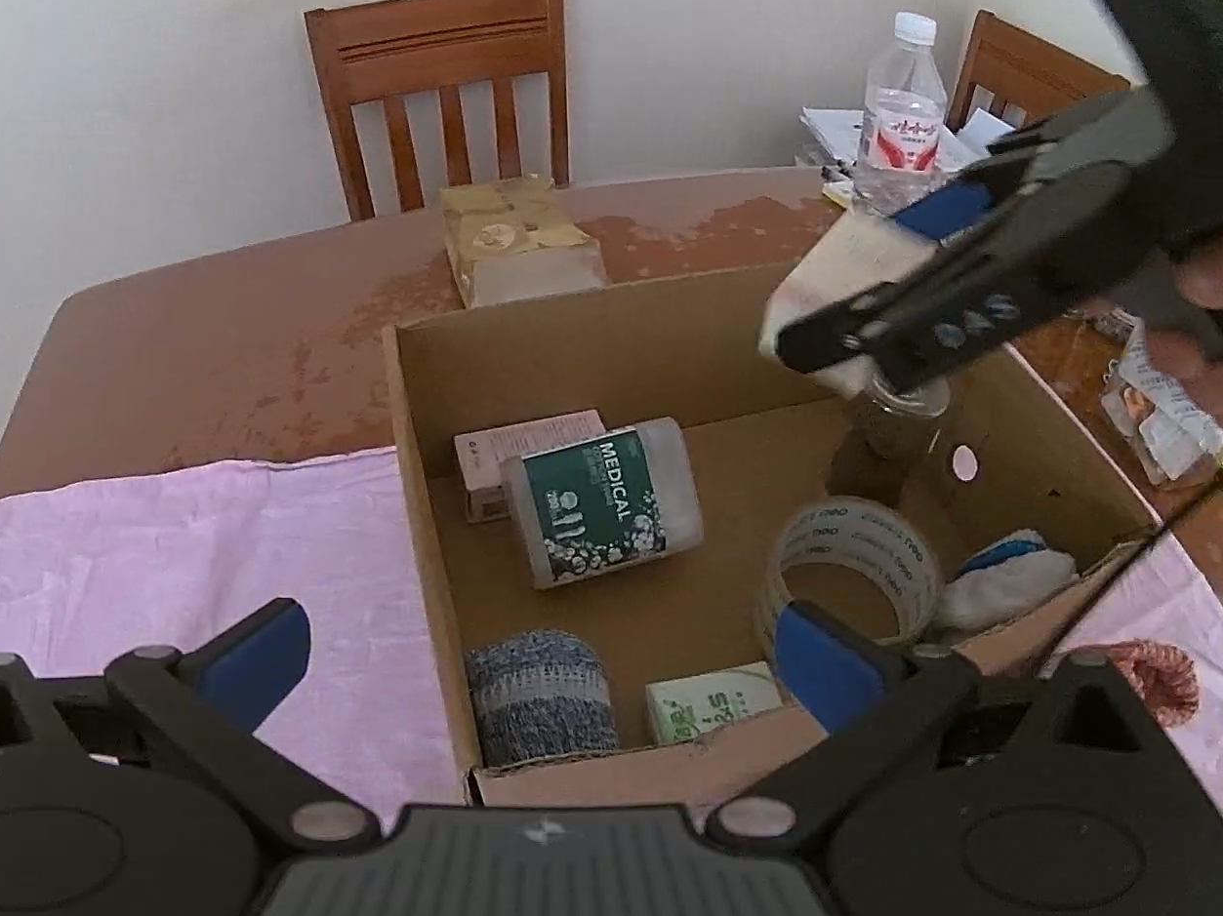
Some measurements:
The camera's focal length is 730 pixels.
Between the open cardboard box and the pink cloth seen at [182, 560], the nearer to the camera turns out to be the open cardboard box.
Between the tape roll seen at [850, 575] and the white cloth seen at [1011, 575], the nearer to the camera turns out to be the white cloth.
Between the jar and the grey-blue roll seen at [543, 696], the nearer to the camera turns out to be the grey-blue roll.
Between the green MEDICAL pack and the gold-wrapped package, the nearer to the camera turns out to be the green MEDICAL pack.
